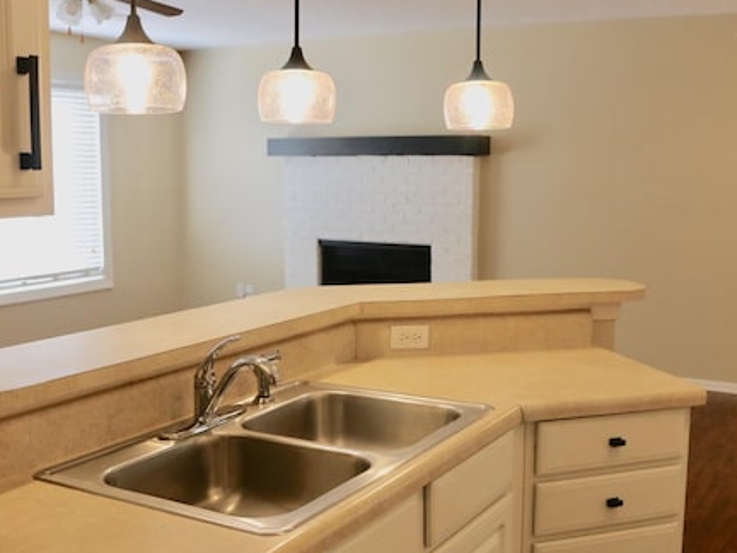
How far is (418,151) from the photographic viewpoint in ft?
20.8

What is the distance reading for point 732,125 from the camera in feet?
17.7

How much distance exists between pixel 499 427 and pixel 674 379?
27.2 inches

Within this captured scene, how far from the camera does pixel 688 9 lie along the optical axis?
5.21m

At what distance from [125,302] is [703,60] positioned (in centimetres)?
485

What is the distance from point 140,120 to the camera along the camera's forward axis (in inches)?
289

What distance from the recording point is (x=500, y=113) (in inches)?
108

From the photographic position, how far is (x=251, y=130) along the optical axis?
7.36m

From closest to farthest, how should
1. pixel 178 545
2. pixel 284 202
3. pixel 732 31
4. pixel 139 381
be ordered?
pixel 178 545 < pixel 139 381 < pixel 732 31 < pixel 284 202

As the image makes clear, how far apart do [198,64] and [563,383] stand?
590 cm

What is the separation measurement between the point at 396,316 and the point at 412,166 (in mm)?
3844

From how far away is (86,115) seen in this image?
689 centimetres

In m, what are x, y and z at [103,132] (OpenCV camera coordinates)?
(-2.06, -1.13, 7.03)

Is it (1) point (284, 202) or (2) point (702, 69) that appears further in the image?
(1) point (284, 202)

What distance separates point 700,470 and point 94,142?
5.09 m

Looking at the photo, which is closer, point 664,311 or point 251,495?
point 251,495

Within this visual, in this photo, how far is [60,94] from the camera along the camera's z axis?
6.64 metres

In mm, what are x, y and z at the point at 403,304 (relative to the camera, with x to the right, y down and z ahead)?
(110, 88, 2726)

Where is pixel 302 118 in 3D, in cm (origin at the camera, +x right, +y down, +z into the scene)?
(-19, -45, 254)

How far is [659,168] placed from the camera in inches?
222

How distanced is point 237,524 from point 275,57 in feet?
20.1

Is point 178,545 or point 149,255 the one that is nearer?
point 178,545

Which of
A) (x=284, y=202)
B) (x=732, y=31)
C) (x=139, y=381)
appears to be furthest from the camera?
(x=284, y=202)
